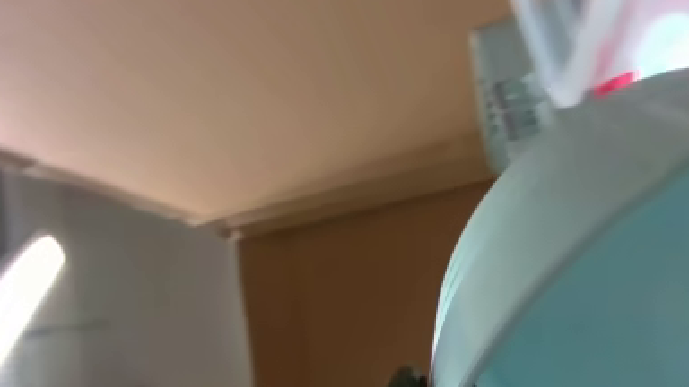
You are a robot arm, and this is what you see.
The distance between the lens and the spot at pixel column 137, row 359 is 3.15 m.
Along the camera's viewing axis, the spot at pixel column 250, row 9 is 0.66 m out.
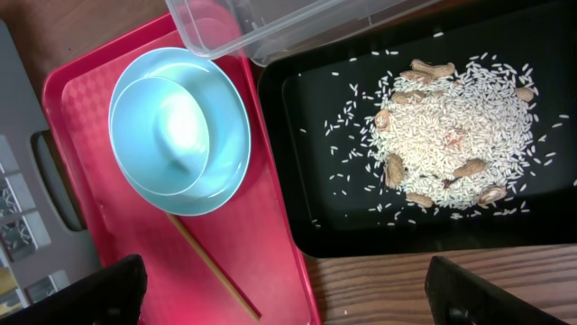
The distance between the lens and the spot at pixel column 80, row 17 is 0.36 m.
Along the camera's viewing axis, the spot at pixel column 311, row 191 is 0.31 m out.
